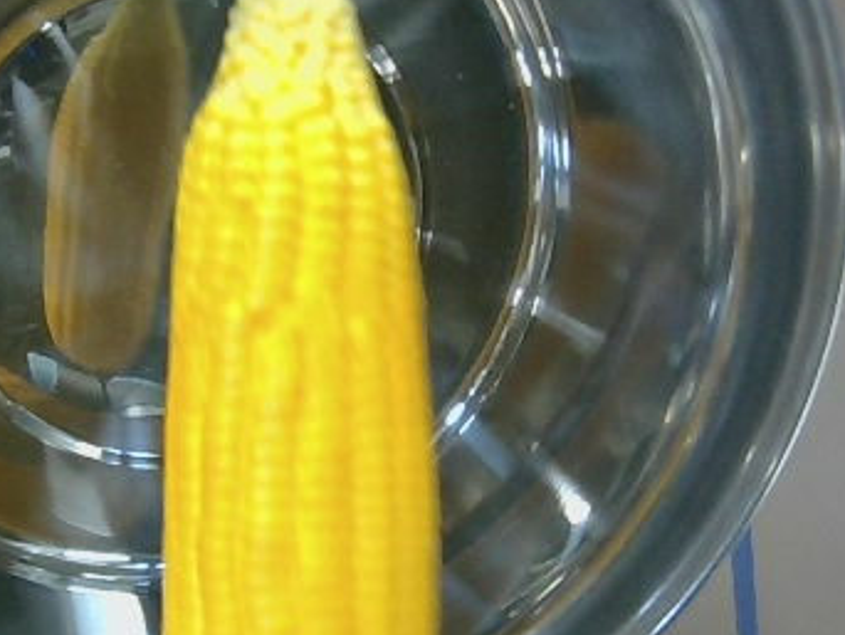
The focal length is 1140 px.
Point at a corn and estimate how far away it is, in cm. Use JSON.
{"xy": [300, 463], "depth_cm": 21.4}
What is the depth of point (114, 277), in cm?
30.3
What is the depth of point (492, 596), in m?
0.292
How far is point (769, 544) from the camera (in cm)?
46.4
